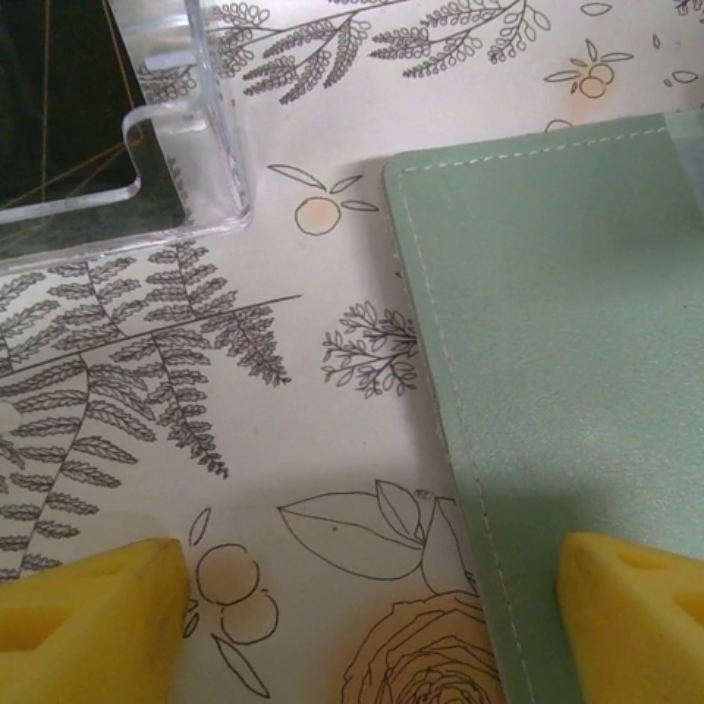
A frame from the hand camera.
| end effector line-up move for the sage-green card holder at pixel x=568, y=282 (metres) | 0.037 to the right, 0.037 up |
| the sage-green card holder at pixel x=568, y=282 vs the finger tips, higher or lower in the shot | higher |
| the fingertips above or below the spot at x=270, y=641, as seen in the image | above |
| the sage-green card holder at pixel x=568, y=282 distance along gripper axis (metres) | 0.033 |
